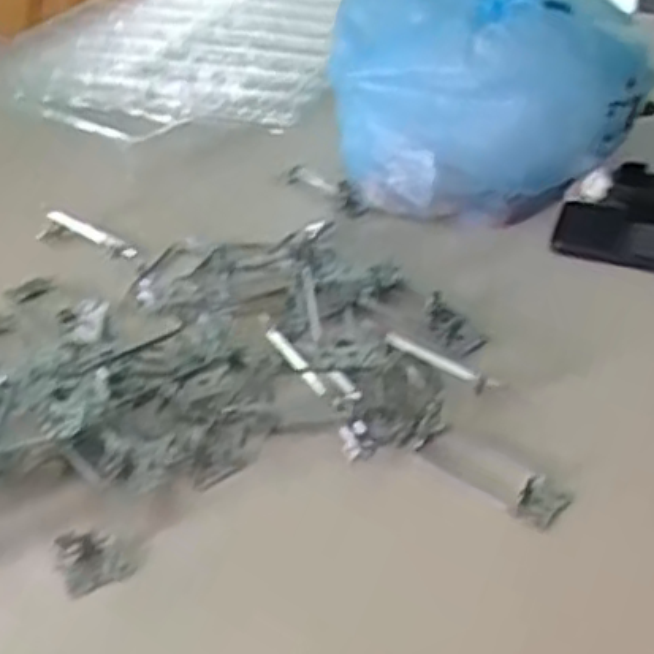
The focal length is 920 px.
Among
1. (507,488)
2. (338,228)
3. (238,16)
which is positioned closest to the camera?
(507,488)

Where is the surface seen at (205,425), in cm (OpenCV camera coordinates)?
(-7.1, 5.7, 53.7)

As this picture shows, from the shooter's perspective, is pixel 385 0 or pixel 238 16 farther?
pixel 238 16

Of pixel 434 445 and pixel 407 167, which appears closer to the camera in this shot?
pixel 434 445

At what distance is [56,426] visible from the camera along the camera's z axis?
510 millimetres

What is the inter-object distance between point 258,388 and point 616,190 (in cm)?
37.8

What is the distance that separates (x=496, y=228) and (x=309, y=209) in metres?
0.16

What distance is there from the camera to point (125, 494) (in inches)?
19.72

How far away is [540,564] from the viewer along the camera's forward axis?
0.48 metres

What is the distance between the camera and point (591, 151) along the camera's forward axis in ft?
2.46

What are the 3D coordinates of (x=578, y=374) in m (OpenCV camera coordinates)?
(0.171, 0.032, 0.624)

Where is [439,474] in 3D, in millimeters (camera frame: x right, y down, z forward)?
(62, 82, 514)

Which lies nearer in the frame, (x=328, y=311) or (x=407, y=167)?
(x=328, y=311)

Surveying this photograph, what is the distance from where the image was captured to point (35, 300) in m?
0.67

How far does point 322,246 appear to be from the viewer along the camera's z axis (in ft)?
2.36

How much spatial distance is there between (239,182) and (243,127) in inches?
2.10

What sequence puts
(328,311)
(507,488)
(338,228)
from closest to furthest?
(507,488) < (328,311) < (338,228)

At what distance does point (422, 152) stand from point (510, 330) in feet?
0.58

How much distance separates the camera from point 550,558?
47.6 cm

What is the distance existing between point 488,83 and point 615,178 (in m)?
0.14

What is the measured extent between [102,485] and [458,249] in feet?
1.14

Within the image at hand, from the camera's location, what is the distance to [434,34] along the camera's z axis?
0.76 meters

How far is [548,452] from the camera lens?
553 mm
